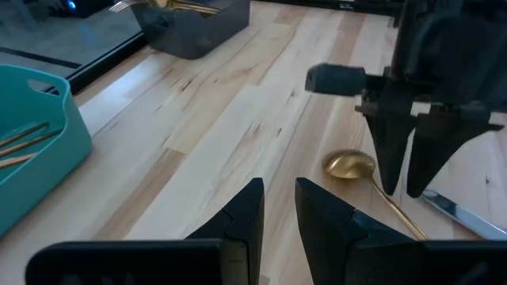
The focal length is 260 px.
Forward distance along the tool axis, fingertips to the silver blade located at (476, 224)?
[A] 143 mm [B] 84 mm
[B] 84 mm
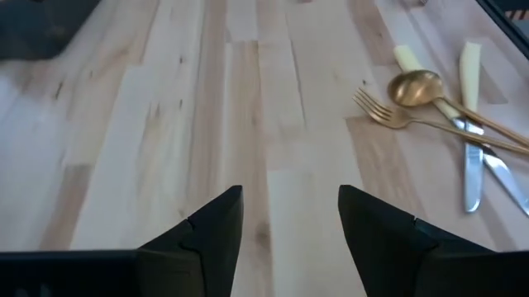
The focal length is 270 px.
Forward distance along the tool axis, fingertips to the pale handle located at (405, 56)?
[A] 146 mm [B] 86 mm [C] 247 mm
[C] 247 mm
